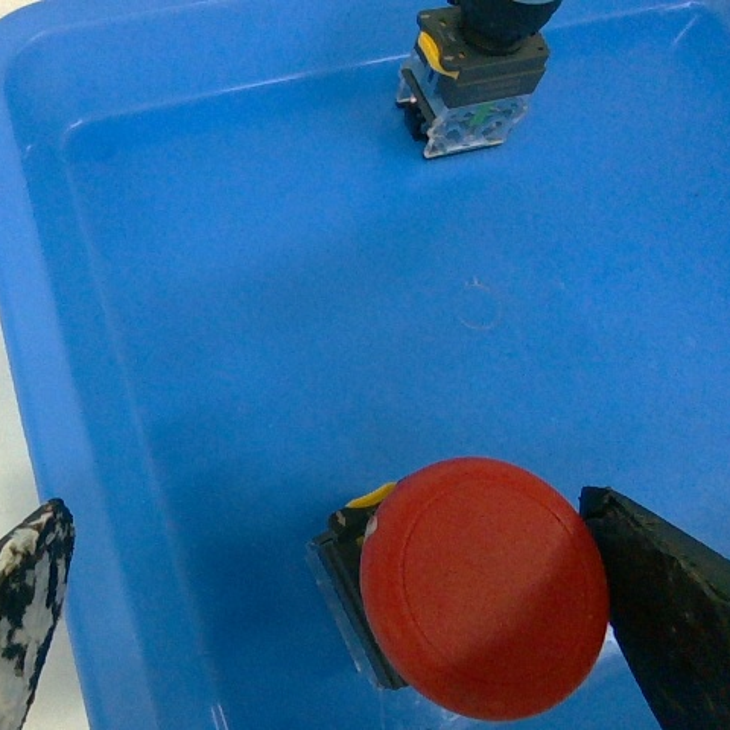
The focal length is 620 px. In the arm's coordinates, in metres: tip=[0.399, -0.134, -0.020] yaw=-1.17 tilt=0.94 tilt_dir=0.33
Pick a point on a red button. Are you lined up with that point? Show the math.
Red button: at (485, 586)
Where the gripper would land if it went straight down: (296, 567)
Offset right in the image ~ 0.021 m
Offset up in the image ~ -0.012 m
Image right, in the arm's axes = (cos(yaw), sin(yaw)) = (cos(-1.17), sin(-1.17)) = (0.390, -0.921)
Image up, in the arm's axes = (-sin(yaw), cos(yaw)) = (0.921, 0.390)
Move = offset right * image right + offset up * image up = 0.021 * (0.390, -0.921) + (-0.012) * (0.921, 0.390) = (-0.003, -0.024) m
New position = tip + move = (0.399, -0.134) + (-0.003, -0.024) = (0.396, -0.158) m
Length of the move = sqrt((-0.003)**2 + (-0.024)**2) = 0.024 m
Lined up (within 0.02 m)? 0.024 >= 0.02, so no
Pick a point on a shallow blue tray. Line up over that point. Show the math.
Shallow blue tray: at (234, 304)
Where the gripper would land if it went straight down: (296, 567)
Offset right in the image ~ -0.016 m
Offset up in the image ~ 0.076 m
Image right, in the arm's axes = (cos(yaw), sin(yaw)) = (cos(-1.17), sin(-1.17)) = (0.390, -0.921)
Image up, in the arm's axes = (-sin(yaw), cos(yaw)) = (0.921, 0.390)
Move = offset right * image right + offset up * image up = -0.016 * (0.390, -0.921) + 0.076 * (0.921, 0.390) = (0.064, 0.044) m
New position = tip + move = (0.399, -0.134) + (0.064, 0.044) = (0.463, -0.090) m
Length of the move = sqrt(0.064**2 + 0.044**2) = 0.078 m
Lined up to begin with (within 0.02 m)? 0.078 >= 0.02, so no
